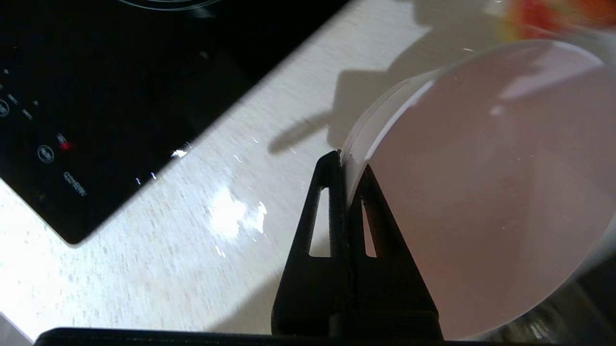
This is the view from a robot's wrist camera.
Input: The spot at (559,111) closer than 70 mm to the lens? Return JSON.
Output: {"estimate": false}
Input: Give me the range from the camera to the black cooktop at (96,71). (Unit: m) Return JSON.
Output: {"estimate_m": 0.24}
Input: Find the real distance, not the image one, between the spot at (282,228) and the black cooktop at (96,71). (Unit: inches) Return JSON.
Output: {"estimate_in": 7}
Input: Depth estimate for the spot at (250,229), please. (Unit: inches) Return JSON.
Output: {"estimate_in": 10}
